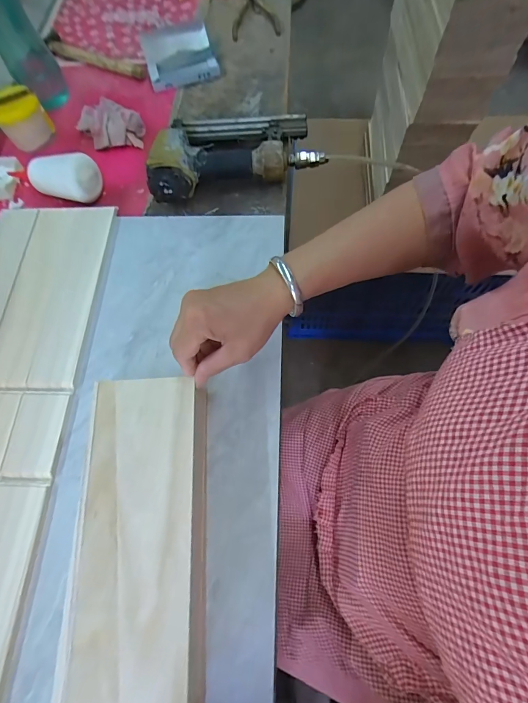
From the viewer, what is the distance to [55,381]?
1.330 feet

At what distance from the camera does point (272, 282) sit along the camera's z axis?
0.31 m

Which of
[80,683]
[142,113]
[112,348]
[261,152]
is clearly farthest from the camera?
[142,113]

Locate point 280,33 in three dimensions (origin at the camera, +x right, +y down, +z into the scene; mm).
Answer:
(32, -609, 656)

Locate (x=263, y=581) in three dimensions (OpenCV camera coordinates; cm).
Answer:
(0.0, 22.3, 33.1)

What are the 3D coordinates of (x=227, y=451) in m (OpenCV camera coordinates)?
(-0.039, 0.108, 0.370)

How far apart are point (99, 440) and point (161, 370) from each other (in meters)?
0.11

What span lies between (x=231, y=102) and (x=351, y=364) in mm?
804

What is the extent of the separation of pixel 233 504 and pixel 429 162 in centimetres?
61.0

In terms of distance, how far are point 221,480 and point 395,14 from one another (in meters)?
0.80

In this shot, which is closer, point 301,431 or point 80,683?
point 80,683

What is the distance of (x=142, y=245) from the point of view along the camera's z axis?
0.48 m

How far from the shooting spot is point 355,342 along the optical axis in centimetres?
112.6

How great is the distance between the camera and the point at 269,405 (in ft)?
1.28

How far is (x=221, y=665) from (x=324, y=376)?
2.993ft

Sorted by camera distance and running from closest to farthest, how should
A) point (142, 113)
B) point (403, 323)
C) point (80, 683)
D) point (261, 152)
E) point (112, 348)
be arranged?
point (80, 683) → point (112, 348) → point (261, 152) → point (142, 113) → point (403, 323)

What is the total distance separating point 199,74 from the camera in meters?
0.62

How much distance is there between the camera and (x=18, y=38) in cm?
54.4

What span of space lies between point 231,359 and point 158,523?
0.15 meters

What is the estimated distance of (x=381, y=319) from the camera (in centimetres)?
104.4

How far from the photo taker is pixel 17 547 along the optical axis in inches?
13.59

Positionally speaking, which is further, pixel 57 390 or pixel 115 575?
pixel 57 390
